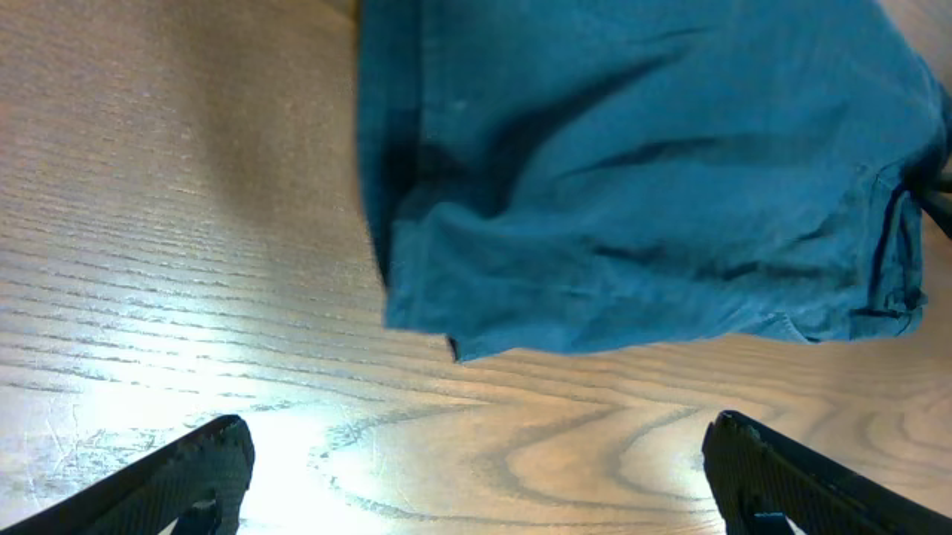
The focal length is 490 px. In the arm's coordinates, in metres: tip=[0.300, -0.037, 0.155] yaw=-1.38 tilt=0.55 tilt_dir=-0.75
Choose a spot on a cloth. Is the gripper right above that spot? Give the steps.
Cloth: at (652, 164)
Where the gripper would land: (331, 290)
Error right in the image ≈ 0.196 m
Error up in the image ≈ 0.070 m
Image right, in the arm's axes = (cos(yaw), sin(yaw)) = (cos(-1.38), sin(-1.38)) = (0.190, -0.982)
Image up, in the arm's axes = (-sin(yaw), cos(yaw)) = (0.982, 0.190)
Move = error right · image right + error up · image up = 0.196 · (0.190, -0.982) + 0.070 · (0.982, 0.190) = (0.106, -0.179) m
Target = tip + move = (0.300, -0.037) + (0.106, -0.179) = (0.406, -0.216) m
Length of the move = √(0.106² + (-0.179)²) = 0.208 m
Lined up (within 0.02 m)? 0.208 ≥ 0.02, so no
